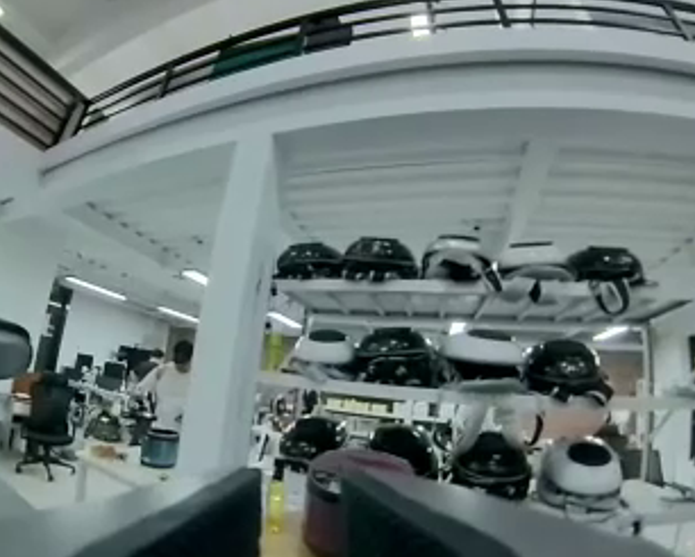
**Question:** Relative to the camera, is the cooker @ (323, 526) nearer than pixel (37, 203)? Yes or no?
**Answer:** Yes.

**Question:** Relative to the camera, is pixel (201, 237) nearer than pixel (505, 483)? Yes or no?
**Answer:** No.

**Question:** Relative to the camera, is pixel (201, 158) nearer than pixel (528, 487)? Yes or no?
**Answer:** No.

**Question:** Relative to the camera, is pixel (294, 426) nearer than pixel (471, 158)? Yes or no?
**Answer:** Yes.

